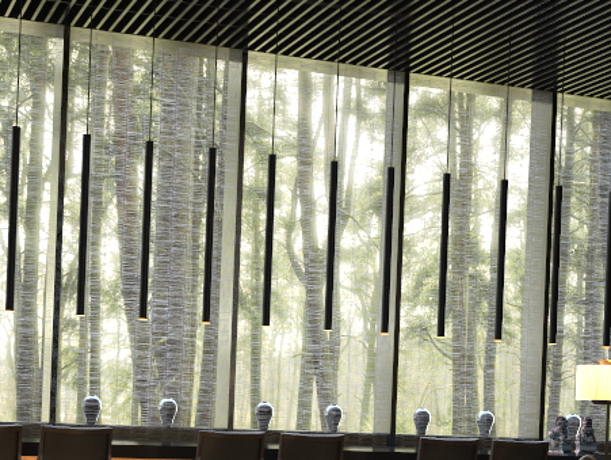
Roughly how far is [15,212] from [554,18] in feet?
13.9

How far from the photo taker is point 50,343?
939cm

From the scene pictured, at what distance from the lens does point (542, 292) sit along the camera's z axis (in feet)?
36.6

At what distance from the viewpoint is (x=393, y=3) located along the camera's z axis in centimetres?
908

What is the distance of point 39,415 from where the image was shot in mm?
9296

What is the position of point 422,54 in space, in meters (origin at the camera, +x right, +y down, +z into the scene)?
(0.95, -1.42, 10.41)

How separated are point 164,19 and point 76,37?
0.73m

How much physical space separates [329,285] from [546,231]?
118 inches

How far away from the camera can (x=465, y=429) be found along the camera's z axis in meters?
25.4

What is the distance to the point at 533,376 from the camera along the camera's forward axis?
436 inches

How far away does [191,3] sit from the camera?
359 inches

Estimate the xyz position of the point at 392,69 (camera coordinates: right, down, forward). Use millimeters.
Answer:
(734, -1353, 10766)

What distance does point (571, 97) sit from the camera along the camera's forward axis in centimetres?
1153

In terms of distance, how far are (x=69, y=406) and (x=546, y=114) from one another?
43.8 ft

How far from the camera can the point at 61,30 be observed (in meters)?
9.79

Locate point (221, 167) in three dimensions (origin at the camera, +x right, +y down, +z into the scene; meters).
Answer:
(-0.70, -0.51, 10.14)
